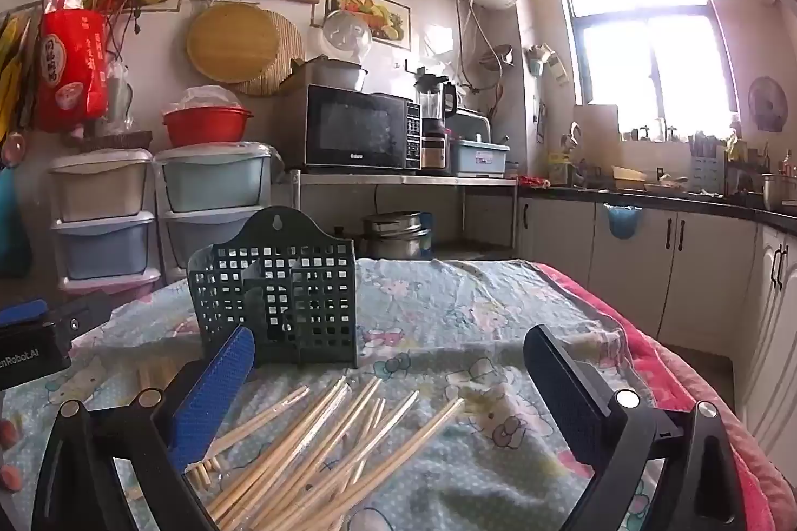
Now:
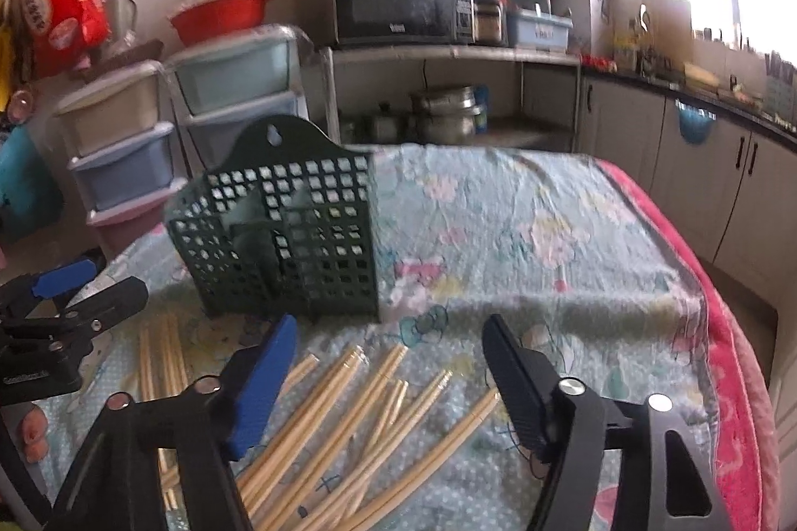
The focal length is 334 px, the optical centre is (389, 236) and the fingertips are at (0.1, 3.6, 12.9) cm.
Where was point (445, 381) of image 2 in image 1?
[414, 397]
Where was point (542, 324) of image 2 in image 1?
[485, 359]
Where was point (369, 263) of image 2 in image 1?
[351, 323]
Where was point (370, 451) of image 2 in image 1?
[361, 442]
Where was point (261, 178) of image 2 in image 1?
[262, 255]
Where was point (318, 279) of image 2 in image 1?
[309, 334]
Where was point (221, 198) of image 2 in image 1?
[225, 269]
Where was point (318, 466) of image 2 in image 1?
[319, 454]
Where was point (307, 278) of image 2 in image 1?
[299, 333]
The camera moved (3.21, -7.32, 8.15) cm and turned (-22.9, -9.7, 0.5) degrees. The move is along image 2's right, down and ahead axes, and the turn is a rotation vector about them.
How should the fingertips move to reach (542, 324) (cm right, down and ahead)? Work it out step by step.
In image 1: (485, 359)
Lens distortion: large, but it mostly cancels out here
Without the rotation = (485, 359) rotated by (22.9, 9.7, -0.5) degrees = (543, 222)
Parallax in y = 222 - 324 = -102 px
Pixels from centre = 222 - 236 = -14 px
Depth = (focal length * move down - pixels from centre * move ahead) / parallax = (334 * (-7.32) - (-14) * 8.15) / (-102) = (-2444.88 - (-114.1)) / (-102) = -2330.78 / (-102) = 22.9 cm
Right of the camera: about 11.8 cm
Down from the camera: about 6.7 cm
Offset = (right, down, depth) - fingertips = (11.8, 6.7, 22.9) - (0.1, 3.6, 12.9) = (11.7, 3.1, 10.0) cm
Is that point where the fingertips would close? no
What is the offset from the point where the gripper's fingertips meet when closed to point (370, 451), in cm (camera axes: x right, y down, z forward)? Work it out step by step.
In image 1: (361, 442)
Lens distortion: large, but it mostly cancels out here
Without the rotation = (361, 442) rotated by (22.9, 9.7, -0.5) degrees = (419, 287)
Parallax in y = 287 - 451 = -164 px
Pixels from centre = 287 - 236 = 51 px
Depth = (focal length * move down - pixels from centre * move ahead) / parallax = (334 * (-7.32) - 51 * 8.15) / (-164) = (-2444.88 - 415.65) / (-164) = -2860.53 / (-164) = 17.4 cm
Right of the camera: about -1.2 cm
Down from the camera: about 13.2 cm
Offset = (right, down, depth) - fingertips = (-1.2, 13.2, 17.4) - (0.1, 3.6, 12.9) = (-1.3, 9.6, 4.5) cm
Is that point where the fingertips would close? no
